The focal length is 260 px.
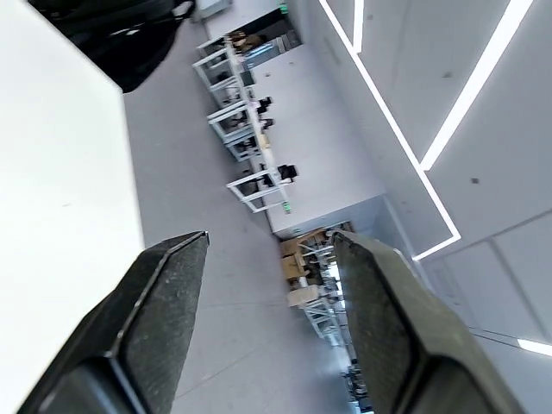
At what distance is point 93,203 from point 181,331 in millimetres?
415

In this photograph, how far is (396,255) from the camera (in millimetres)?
71

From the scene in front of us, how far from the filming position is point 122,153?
51.7 centimetres

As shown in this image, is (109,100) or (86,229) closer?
(86,229)

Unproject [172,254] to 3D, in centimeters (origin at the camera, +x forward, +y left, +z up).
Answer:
(7.3, 2.8, -0.9)

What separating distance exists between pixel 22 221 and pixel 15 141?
0.357ft

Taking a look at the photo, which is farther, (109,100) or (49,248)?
(109,100)

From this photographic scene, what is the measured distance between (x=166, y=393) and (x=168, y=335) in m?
0.015

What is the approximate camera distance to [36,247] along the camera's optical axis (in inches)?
11.95

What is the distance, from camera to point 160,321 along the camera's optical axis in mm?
65

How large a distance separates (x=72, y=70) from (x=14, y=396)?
1.671ft

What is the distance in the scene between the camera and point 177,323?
75 millimetres

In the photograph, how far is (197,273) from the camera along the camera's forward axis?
9.2 centimetres

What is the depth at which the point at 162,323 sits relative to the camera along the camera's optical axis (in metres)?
0.066

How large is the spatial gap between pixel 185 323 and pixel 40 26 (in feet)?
2.033

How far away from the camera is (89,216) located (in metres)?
0.390

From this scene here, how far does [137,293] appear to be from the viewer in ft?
0.198

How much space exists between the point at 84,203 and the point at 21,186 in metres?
0.081

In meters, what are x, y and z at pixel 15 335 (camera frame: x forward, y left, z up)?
(0.252, 0.252, -0.109)

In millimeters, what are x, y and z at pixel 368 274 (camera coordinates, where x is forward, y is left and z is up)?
(69, -25, -13)
